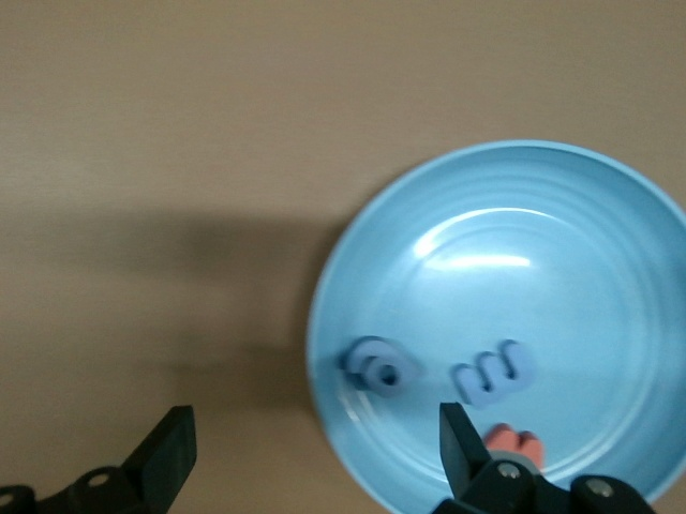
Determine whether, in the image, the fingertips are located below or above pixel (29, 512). above
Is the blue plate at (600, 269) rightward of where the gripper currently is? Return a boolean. true
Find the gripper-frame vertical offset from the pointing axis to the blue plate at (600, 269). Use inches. up: 1.9 inches
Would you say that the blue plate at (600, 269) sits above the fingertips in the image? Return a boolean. true
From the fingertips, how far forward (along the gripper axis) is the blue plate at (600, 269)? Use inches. 2.0 inches
